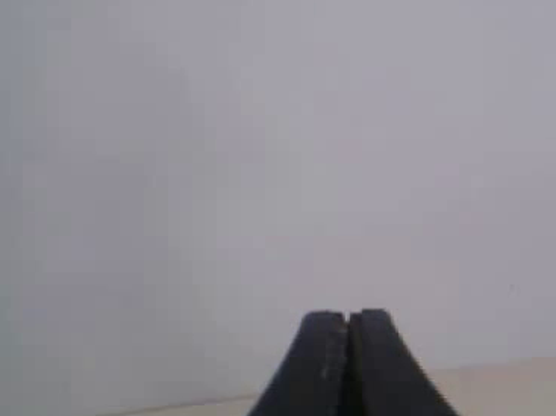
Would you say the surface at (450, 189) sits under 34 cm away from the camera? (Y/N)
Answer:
N
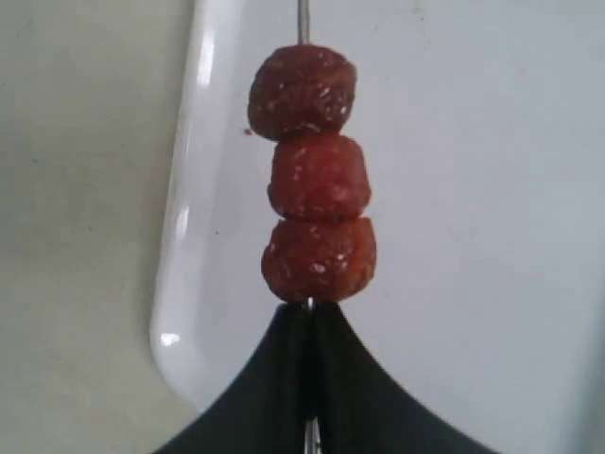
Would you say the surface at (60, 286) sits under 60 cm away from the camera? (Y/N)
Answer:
Y
